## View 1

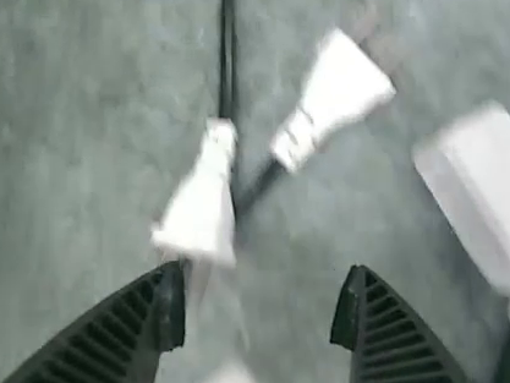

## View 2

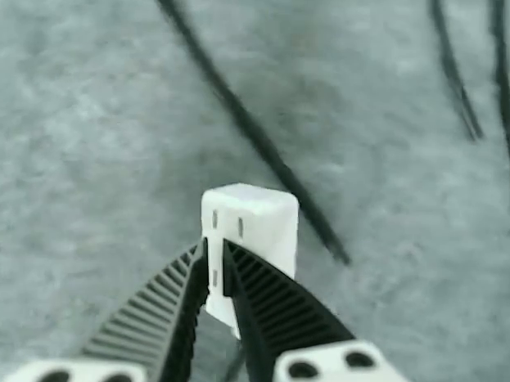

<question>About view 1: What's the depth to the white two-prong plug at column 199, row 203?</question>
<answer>Looks like 170 mm.</answer>
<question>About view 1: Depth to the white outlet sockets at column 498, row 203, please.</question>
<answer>163 mm.</answer>
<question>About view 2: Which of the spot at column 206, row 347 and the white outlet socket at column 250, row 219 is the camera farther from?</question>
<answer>The spot at column 206, row 347 is deeper.</answer>
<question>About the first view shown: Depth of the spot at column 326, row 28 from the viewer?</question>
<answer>Its depth is about 179 mm.</answer>
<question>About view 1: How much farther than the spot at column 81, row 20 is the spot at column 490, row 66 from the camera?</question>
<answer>by 25 mm</answer>
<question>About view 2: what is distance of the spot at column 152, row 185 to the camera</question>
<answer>146 mm from the camera.</answer>
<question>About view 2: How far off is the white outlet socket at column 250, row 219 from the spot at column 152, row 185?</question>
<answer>About 47 mm, straight-line.</answer>
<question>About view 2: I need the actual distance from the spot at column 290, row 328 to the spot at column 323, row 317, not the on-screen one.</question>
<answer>Straight line: 9 mm.</answer>
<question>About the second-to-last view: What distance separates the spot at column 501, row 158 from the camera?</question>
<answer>It's roughly 164 mm from the lens.</answer>
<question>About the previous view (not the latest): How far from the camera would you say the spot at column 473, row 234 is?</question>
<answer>Maybe 173 mm.</answer>
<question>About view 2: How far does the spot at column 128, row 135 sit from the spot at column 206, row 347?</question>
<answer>Roughly 96 mm in a straight line.</answer>
